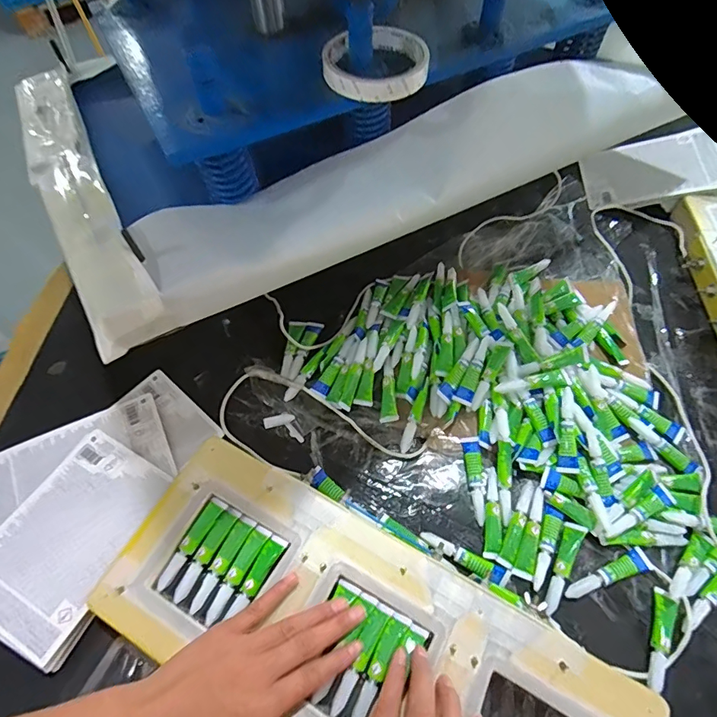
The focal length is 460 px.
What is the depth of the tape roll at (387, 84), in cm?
39.7
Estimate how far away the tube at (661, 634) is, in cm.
38.1
